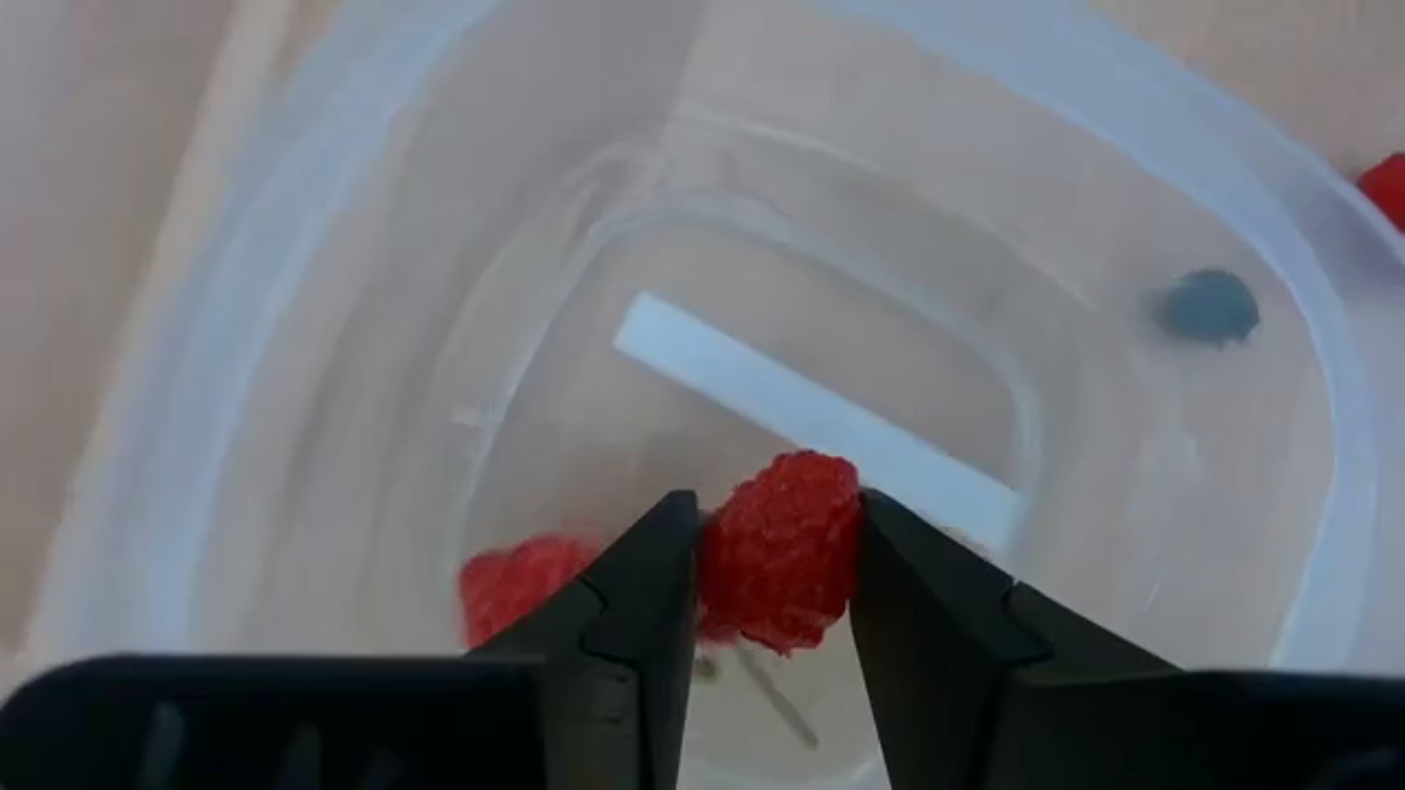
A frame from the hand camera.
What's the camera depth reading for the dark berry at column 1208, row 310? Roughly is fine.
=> approximately 138 mm
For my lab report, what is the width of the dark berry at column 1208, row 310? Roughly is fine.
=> approximately 19 mm
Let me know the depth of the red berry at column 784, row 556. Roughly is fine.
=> approximately 93 mm
